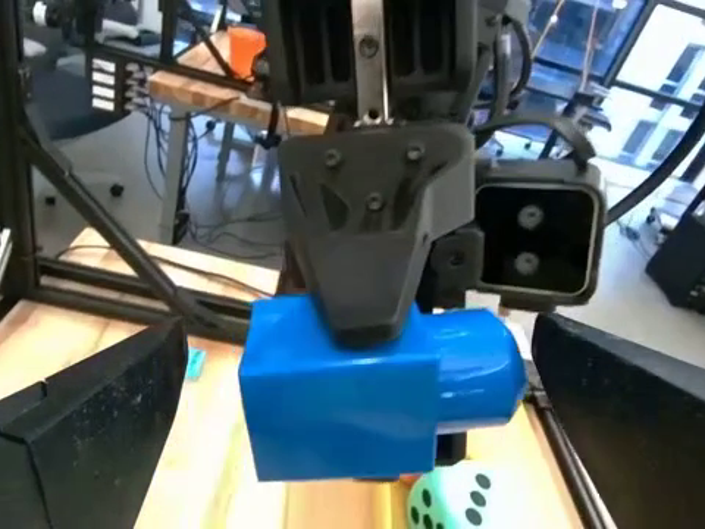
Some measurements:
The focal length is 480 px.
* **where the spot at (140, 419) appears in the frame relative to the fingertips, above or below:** Below.
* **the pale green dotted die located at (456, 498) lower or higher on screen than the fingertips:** Lower.
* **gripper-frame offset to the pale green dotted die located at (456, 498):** Right by 110 mm / down by 307 mm / forward by 242 mm.
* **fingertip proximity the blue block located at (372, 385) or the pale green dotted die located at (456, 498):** The blue block.
